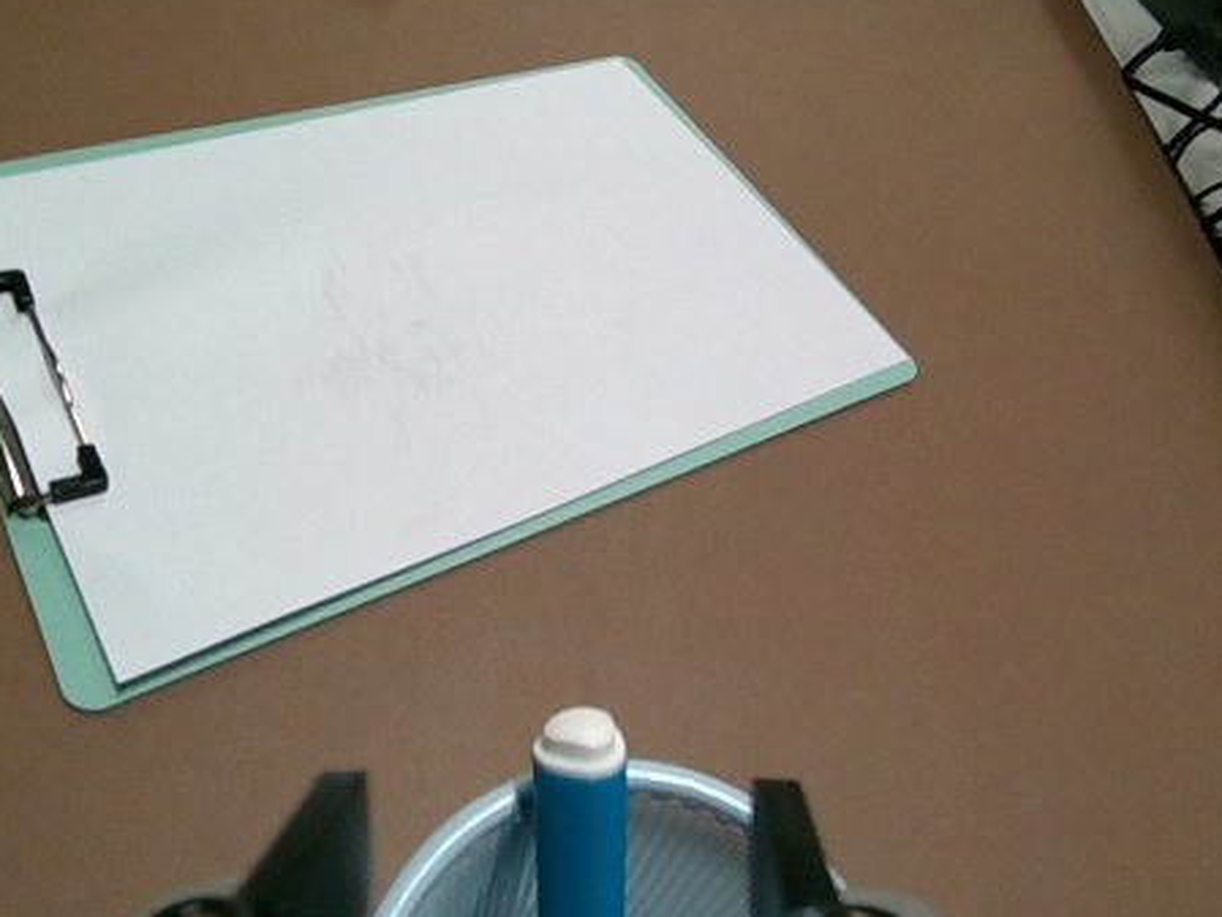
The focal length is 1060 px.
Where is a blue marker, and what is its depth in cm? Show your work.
Location: (578, 904)
Edge pixels: (537, 902), (624, 902)
Size in pixels = 624 - 537 = 87 px
Actual size ~ 1.4 cm
Distance from the camera = focal length * actual size / size in pixels = 1060 * 1.4 / 87 = 17.1 cm
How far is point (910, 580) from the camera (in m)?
0.348
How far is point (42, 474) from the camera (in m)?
0.301
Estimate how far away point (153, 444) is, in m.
0.318
